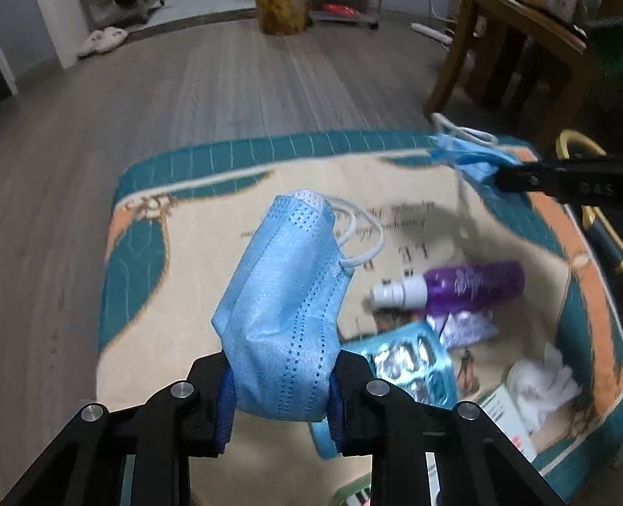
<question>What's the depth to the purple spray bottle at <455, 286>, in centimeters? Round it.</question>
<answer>Approximately 19 centimeters.</answer>
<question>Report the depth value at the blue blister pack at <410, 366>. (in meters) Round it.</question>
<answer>The depth is 0.18 meters.</answer>
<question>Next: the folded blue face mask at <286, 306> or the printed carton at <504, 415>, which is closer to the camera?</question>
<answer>The folded blue face mask is nearer.</answer>
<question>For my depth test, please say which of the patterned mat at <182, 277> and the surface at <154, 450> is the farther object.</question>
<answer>My answer is the patterned mat at <182, 277>.</answer>
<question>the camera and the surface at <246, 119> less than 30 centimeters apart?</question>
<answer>no</answer>
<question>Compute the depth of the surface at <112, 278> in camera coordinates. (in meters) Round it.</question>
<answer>Looks like 0.20 meters.</answer>
